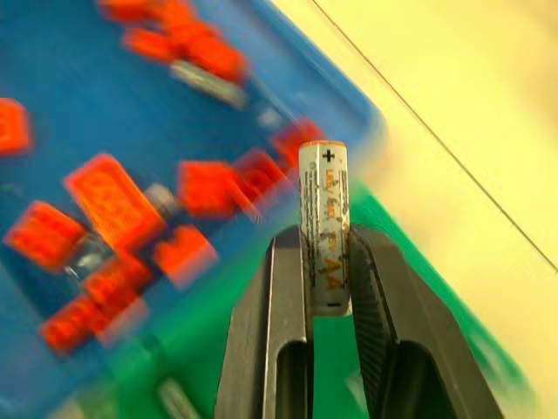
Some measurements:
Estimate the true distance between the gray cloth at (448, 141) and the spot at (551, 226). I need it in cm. Gray cloth not visible.
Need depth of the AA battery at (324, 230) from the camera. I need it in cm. ~9.2 cm.
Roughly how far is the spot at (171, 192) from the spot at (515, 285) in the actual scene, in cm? ~22.3 cm.
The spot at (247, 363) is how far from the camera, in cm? ~5.8 cm.
